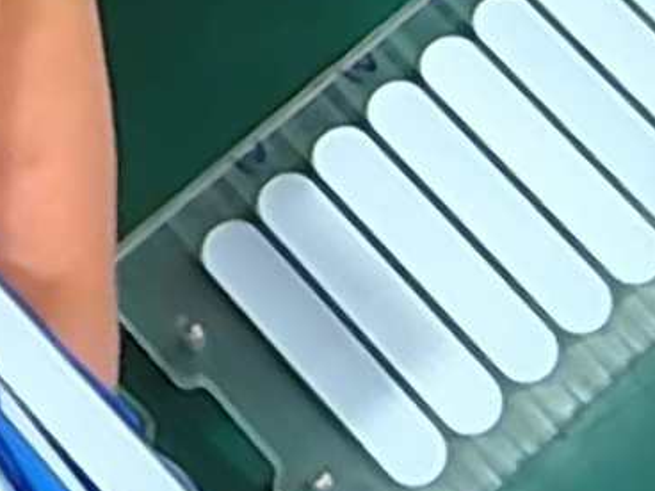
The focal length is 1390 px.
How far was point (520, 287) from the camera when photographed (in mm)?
221

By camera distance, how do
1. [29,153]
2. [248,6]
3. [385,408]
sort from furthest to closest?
[248,6], [385,408], [29,153]

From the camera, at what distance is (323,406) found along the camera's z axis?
215 mm

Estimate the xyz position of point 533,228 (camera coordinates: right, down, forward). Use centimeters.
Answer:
(3.3, -0.3, 22.4)

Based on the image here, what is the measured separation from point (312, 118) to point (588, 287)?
2.02 inches

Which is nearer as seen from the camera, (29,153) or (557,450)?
(29,153)

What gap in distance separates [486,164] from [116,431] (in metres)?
0.096

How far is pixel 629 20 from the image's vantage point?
0.233m

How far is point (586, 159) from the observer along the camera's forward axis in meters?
0.227

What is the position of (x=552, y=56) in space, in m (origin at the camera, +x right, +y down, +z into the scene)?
(0.037, -0.031, 0.231)

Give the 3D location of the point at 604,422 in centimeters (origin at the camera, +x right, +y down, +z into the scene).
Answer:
(4.5, 2.9, 22.9)

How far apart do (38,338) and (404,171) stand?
0.287ft

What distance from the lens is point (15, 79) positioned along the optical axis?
6.02 inches

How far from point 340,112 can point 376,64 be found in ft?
0.033

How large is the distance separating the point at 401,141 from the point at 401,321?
0.097ft

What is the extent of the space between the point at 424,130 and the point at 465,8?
0.074 feet

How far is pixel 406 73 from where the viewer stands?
22.8 cm

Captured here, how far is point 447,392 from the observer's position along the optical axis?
217 mm

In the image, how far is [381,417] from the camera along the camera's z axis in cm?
21.5

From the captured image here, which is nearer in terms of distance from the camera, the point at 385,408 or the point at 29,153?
the point at 29,153

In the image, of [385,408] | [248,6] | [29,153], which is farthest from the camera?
[248,6]

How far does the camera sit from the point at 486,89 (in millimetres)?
229
